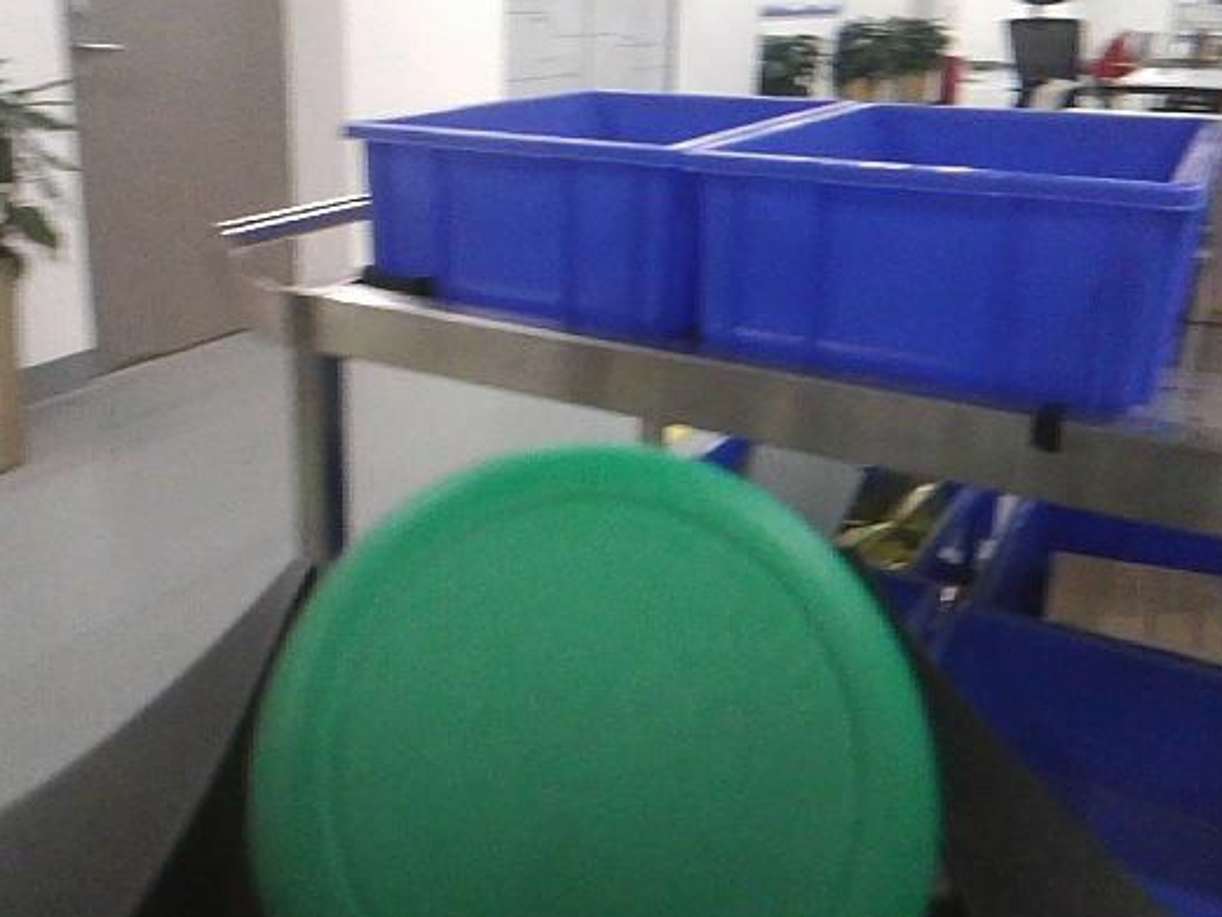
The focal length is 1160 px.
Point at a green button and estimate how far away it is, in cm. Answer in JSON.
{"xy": [594, 693], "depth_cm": 8.1}
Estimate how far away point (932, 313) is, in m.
0.838
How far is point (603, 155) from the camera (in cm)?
94.5
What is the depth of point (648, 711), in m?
0.080
